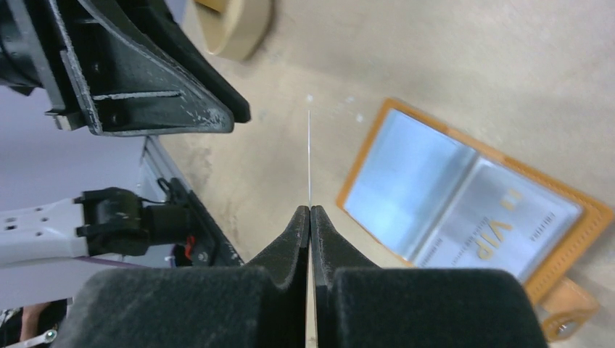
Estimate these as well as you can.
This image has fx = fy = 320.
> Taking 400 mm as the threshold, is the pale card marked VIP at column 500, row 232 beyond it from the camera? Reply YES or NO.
NO
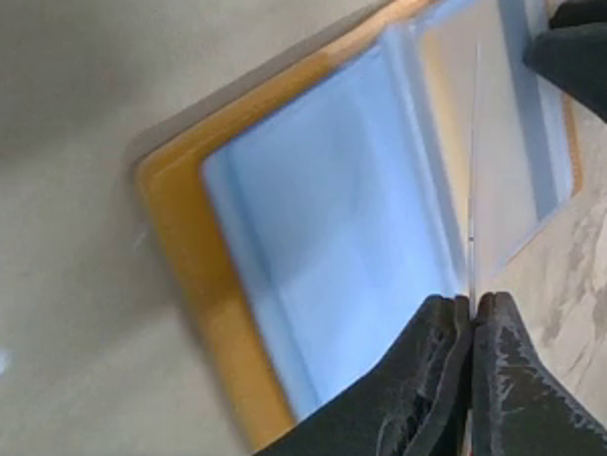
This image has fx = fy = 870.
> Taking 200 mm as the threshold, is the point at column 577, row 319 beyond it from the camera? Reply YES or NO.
YES
